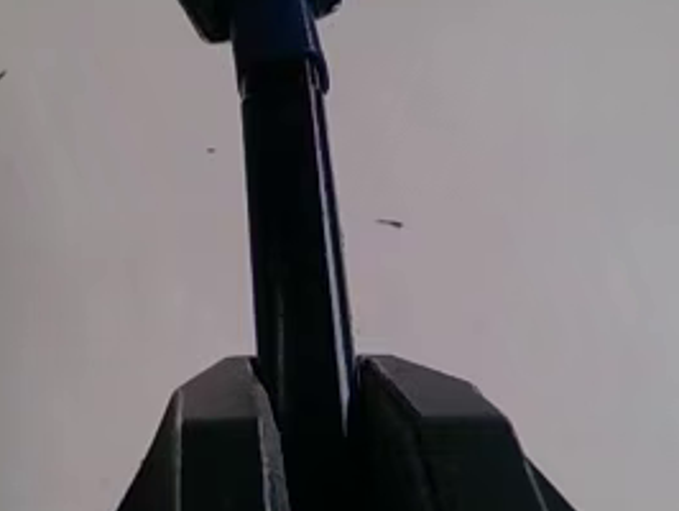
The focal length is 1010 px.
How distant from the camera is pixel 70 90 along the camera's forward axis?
198 millimetres

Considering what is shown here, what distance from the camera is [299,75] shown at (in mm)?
106

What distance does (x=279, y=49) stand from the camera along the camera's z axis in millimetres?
108

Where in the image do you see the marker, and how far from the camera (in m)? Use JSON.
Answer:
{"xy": [289, 208], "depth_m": 0.099}

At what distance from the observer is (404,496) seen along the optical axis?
72 millimetres

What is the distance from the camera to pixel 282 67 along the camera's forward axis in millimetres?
106
